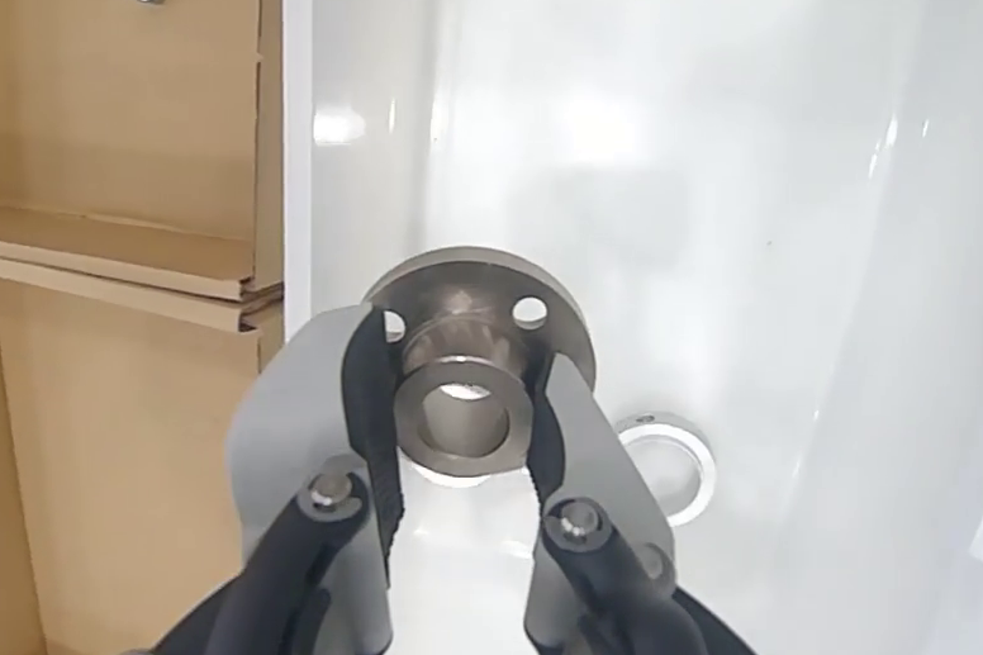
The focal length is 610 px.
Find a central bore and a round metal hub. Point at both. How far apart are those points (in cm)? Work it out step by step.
Central bore: at (464, 419), depth ~ 12.8 cm
Round metal hub: at (480, 317), depth ~ 12.5 cm
Difference in the image plane ~ 2.1 cm
Depth difference = 12.8 - 12.5 = 0.3 cm
Total distance = sqrt(difference in the image plane**2 + depth difference**2) = sqrt(2.1**2 + 0.3**2) = 2.1 cm
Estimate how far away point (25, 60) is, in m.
0.278
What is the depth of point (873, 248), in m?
0.221
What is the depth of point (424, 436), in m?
0.126
